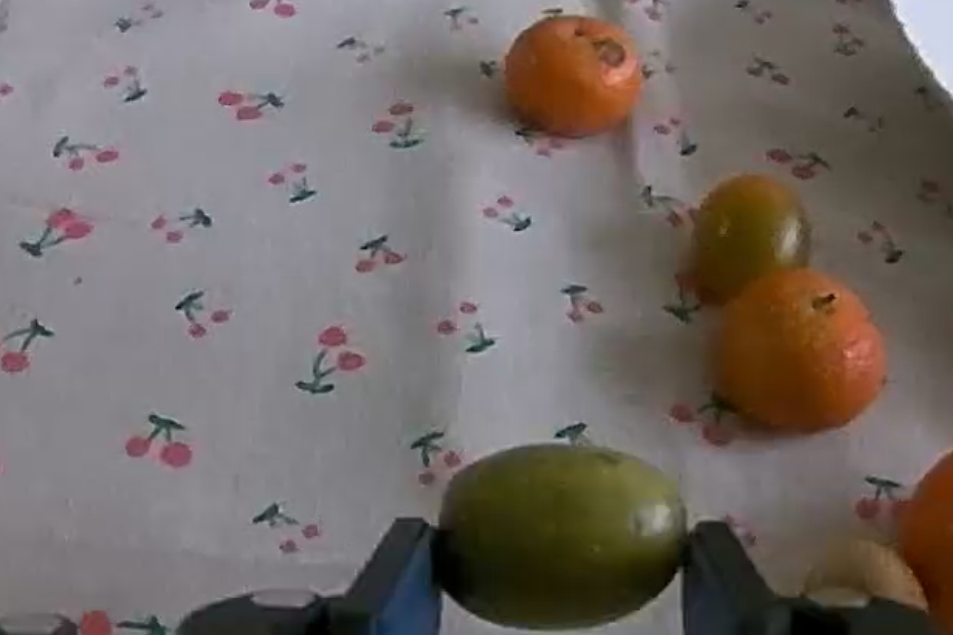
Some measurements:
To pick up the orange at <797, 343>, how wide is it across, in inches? 1.5
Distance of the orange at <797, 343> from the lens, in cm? 24.1
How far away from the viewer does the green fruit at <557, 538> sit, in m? 0.139
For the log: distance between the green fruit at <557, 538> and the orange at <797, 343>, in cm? 11.6
